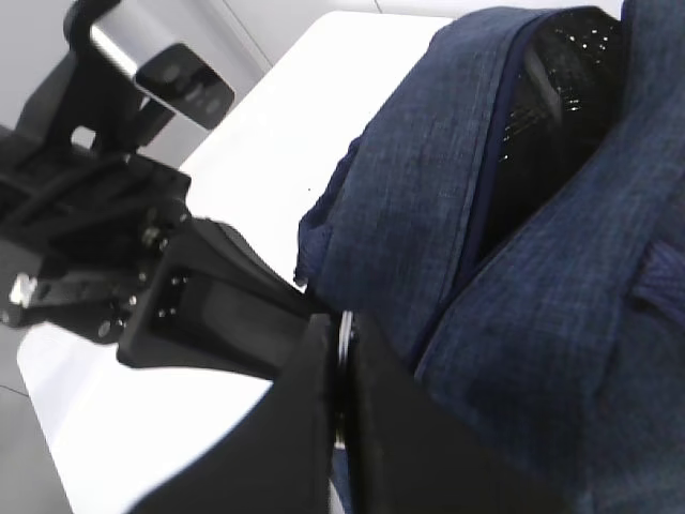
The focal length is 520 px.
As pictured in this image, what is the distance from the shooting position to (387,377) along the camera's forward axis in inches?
3.47

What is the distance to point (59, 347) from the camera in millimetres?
639

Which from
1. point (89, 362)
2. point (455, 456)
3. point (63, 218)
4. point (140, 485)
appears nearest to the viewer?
point (455, 456)

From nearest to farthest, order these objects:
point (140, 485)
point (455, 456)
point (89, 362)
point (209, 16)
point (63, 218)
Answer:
point (455, 456)
point (63, 218)
point (140, 485)
point (89, 362)
point (209, 16)

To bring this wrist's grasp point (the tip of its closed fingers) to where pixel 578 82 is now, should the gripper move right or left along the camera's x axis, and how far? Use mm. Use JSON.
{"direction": "right", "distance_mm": 102}

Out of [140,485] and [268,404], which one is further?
[140,485]

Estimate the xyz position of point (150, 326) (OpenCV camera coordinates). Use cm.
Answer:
(-7.4, 3.4, 20.1)

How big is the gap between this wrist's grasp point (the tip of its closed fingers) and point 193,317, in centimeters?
11.0

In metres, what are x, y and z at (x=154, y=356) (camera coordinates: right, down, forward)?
(-0.073, 0.046, 0.203)

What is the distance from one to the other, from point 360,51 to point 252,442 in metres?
0.680

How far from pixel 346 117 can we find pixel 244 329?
1.468 feet

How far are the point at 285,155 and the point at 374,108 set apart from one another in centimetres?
12.2

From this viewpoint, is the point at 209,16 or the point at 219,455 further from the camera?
the point at 209,16

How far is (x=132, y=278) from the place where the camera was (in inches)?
8.10

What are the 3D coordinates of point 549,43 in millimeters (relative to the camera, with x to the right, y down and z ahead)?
(86, -82, 223)

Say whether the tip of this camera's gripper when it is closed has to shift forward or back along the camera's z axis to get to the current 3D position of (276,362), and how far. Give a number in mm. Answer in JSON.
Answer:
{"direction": "forward", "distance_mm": 88}

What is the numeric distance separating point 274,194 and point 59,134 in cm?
36.9

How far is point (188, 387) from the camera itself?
0.482 metres

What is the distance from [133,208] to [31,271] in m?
0.050

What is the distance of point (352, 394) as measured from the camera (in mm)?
94

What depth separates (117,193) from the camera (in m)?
0.220

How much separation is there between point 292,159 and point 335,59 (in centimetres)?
18.1

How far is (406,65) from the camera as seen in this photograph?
0.618 meters

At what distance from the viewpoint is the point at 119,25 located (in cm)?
22.6

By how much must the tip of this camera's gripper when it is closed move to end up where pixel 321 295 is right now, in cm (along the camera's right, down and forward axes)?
(-0.9, -0.1, 9.9)

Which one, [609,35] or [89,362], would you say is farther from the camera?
[89,362]

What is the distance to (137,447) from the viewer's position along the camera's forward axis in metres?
0.472
